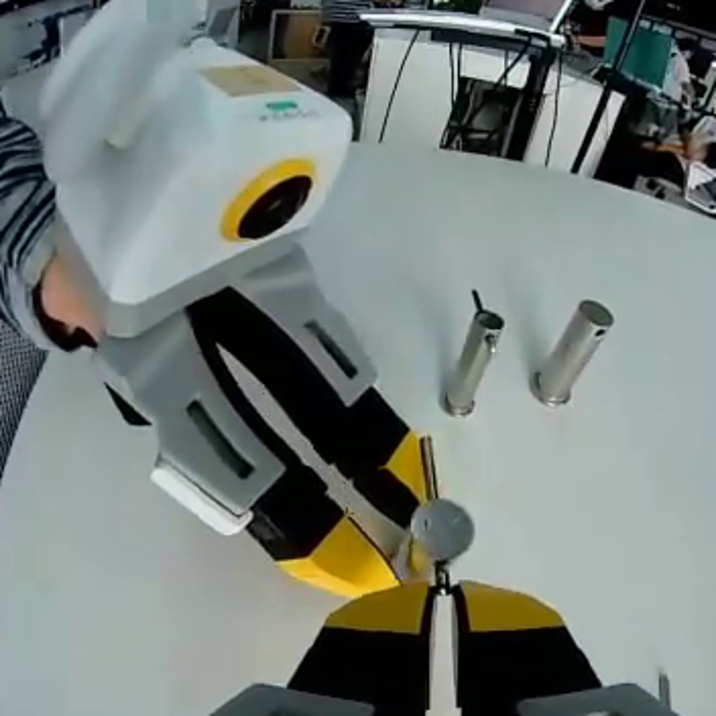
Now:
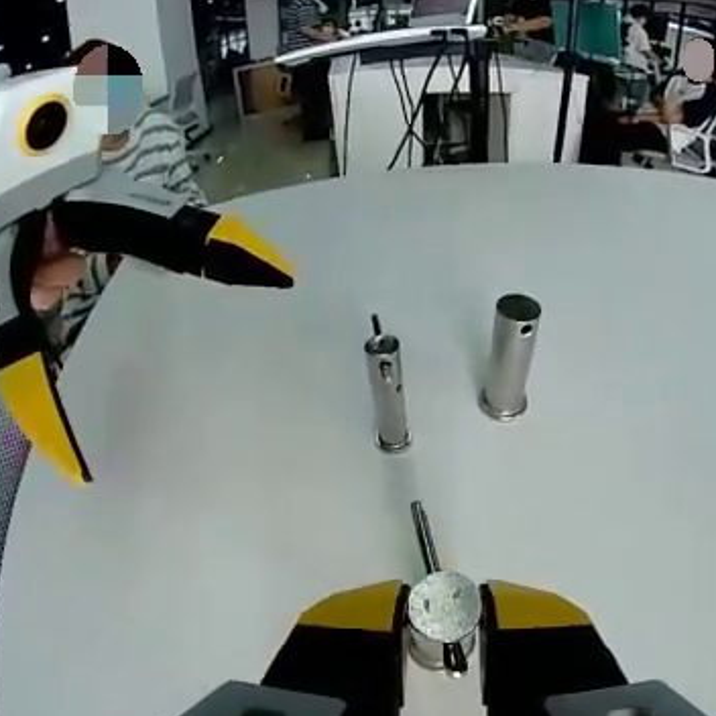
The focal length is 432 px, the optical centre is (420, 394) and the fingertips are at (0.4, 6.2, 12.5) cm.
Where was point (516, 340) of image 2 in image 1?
[587, 340]
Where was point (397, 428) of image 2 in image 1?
[468, 394]
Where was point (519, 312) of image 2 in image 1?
[596, 317]
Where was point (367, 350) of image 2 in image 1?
[476, 322]
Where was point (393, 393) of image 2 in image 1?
[485, 364]
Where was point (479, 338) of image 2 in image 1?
[534, 328]
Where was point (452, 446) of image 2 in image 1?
[501, 419]
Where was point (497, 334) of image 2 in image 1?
[570, 331]
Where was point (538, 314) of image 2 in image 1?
[609, 322]
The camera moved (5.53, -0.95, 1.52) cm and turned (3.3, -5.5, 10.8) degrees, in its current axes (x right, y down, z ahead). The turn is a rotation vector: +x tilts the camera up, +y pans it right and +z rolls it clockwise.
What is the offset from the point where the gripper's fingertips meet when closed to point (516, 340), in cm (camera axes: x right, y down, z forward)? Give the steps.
Match in image 1: (587, 340)
Lens distortion: too large to triangulate
Depth ≈ 18.1 cm
Right of the camera = (x − centre x) × depth ÷ focal length = (516 − 420) × 18.1 ÷ 432 = 4.0 cm
Down from the camera = (y − centre y) × depth ÷ focal length = (340 − 394) × 18.1 ÷ 432 = -2.3 cm
Offset = (right, down, depth) − fingertips = (4.0, -2.3, 18.1) − (0.4, 6.2, 12.5) = (3.6, -8.5, 5.6) cm
Would the fingertips close on that exact spot? no
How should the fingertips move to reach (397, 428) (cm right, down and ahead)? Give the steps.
Match in image 1: (468, 394)
Lens distortion: small
With the camera's turn undone = (468, 394) rotated by (-3.3, 5.5, -10.8) degrees = (512, 406)
Disparity in x = 512 − 397 = 115 px
Pixels from centre = 512 − 420 = 92 px
Depth = (focal length × move right − pixels from centre × move ahead) ÷ disparity = (432 × 5.53 − 92 × 1.52) ÷ 115 = (2388.96 − 139.84) ÷ 115 = 2249.12 ÷ 115 = 19.6 cm
Right of the camera = (x − centre x) × depth ÷ focal length = (397 − 420) × 19.6 ÷ 432 = -1.0 cm
Down from the camera = (y − centre y) × depth ÷ focal length = (428 − 394) × 19.6 ÷ 432 = 1.5 cm
Offset = (right, down, depth) − fingertips = (-1.0, 1.5, 19.6) − (0.4, 6.2, 12.5) = (-1.4, -4.7, 7.1) cm
Would the fingertips close on that exact spot? no
